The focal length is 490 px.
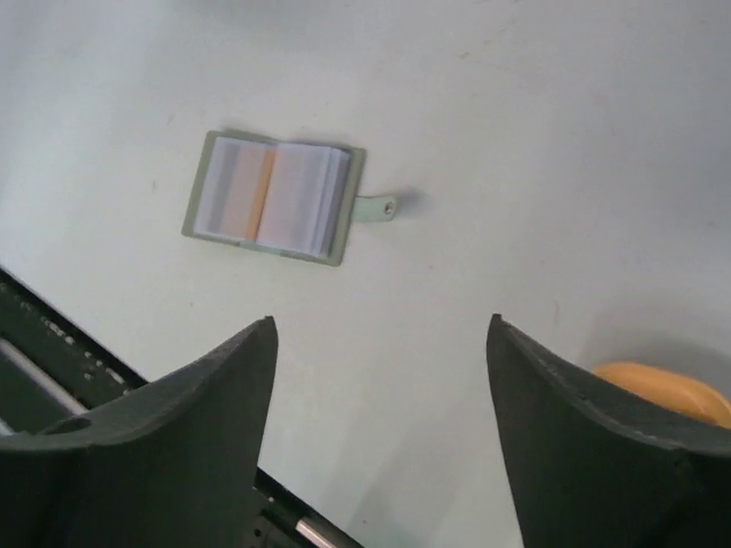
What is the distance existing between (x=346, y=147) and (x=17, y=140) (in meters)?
0.425

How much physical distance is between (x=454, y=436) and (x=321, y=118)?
0.975 feet

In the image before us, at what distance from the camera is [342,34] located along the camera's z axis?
45.3cm

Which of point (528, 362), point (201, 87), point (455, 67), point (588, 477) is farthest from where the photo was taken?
point (201, 87)

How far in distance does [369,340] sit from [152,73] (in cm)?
37.4

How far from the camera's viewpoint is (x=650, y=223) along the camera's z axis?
344mm

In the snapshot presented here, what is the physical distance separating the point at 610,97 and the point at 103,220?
0.496 meters

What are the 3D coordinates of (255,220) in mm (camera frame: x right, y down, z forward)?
(-98, -47, 445)

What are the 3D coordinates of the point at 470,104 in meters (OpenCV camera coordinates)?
(0.086, -0.140, 0.402)

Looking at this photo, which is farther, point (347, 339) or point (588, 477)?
point (347, 339)

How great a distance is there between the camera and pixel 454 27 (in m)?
0.416

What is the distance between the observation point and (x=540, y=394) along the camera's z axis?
3.80 inches

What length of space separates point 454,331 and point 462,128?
0.166 meters

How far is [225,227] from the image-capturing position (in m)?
0.452

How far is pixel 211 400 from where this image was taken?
9.3 cm

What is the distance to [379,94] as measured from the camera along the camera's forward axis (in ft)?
1.419

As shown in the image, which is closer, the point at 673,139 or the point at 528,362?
the point at 528,362

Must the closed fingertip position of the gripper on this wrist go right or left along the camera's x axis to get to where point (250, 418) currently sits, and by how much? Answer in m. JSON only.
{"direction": "left", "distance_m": 0.033}

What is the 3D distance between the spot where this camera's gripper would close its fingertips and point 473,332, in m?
0.244

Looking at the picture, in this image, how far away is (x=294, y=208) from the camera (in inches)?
16.96

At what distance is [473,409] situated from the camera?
14.63 inches

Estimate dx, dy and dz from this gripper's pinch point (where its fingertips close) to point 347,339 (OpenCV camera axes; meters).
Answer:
(-0.019, 0.038, 0.265)

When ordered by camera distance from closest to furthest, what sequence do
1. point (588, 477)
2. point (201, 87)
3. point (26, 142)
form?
point (588, 477) < point (201, 87) < point (26, 142)

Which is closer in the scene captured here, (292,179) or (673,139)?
(673,139)

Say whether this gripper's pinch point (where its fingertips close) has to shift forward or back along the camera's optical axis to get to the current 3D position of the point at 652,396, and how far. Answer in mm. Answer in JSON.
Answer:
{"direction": "forward", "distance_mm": 157}

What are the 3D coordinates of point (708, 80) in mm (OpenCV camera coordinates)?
(247, -139, 341)

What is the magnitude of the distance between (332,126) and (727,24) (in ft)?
1.022
